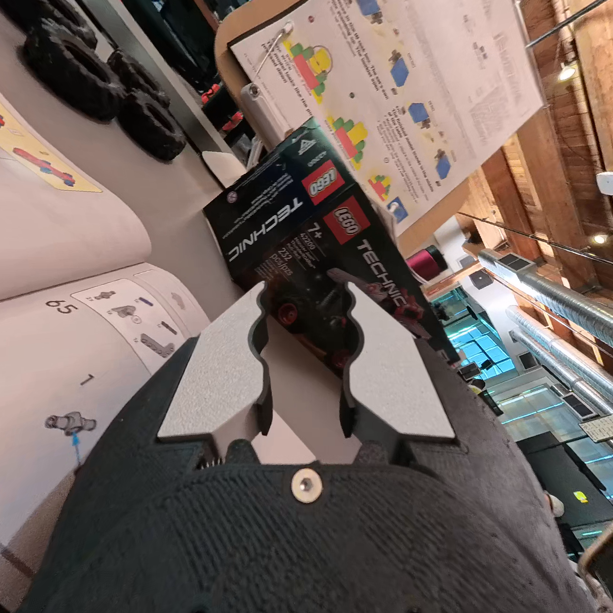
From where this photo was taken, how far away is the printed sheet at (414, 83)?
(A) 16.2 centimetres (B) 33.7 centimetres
(B)

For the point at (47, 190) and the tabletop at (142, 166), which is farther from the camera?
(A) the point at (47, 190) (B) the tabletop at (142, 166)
(B)

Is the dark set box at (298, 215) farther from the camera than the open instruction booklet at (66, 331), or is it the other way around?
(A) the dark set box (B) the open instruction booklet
(A)

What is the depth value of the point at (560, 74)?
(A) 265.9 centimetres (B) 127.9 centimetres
(A)

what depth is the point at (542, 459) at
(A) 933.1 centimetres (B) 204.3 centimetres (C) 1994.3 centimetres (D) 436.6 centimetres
(D)

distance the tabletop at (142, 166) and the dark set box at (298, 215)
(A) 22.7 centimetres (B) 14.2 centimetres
(B)

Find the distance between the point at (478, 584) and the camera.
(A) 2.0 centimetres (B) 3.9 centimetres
(B)

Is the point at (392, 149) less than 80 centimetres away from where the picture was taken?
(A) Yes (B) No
(A)

